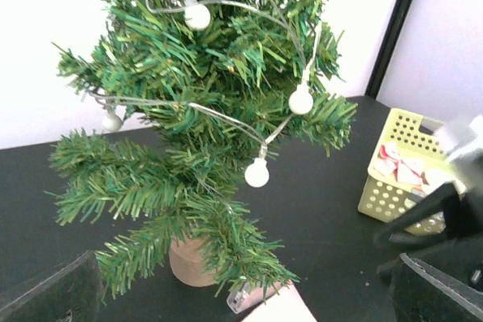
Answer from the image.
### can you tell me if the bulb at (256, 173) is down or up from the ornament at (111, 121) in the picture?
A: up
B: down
B

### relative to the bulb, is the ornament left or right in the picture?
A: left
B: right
A

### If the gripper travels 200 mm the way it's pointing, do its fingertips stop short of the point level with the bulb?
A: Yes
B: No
B

